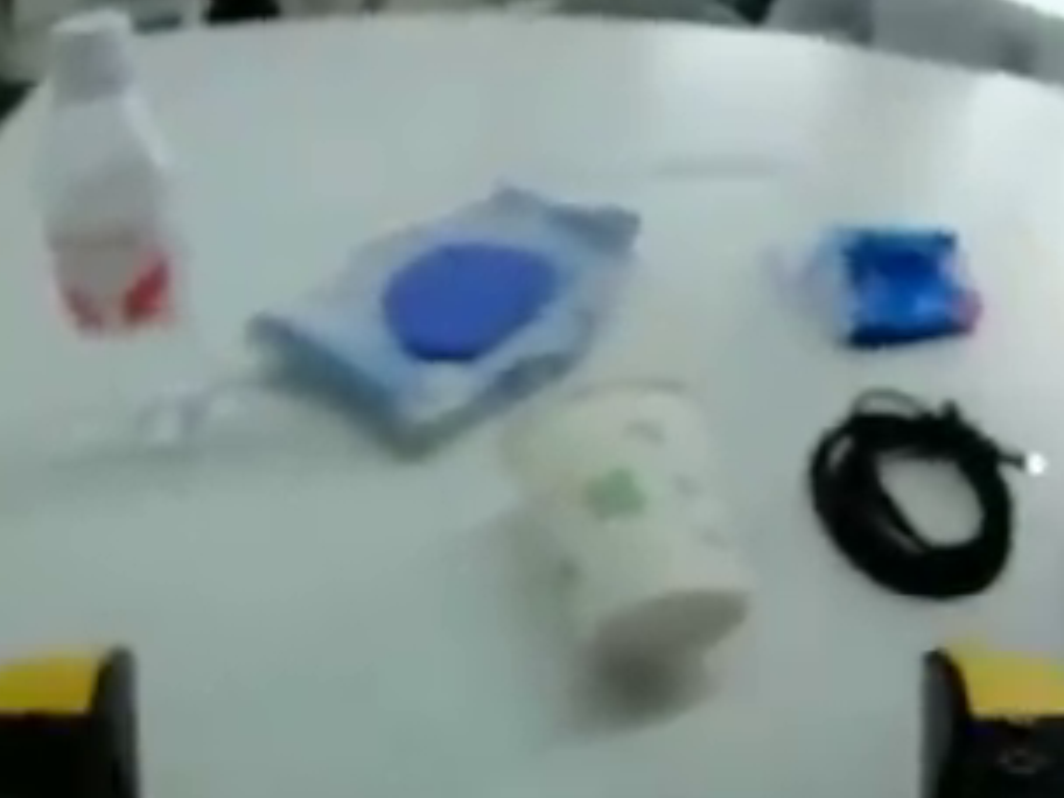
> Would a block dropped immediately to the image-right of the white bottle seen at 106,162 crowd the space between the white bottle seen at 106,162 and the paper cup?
yes
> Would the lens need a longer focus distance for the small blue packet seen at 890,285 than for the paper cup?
yes
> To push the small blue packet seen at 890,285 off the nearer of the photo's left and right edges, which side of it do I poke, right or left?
left
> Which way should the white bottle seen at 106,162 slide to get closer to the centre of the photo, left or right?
right
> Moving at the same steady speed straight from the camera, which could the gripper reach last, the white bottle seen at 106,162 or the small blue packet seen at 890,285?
the small blue packet
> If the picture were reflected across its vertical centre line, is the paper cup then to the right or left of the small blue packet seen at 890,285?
right
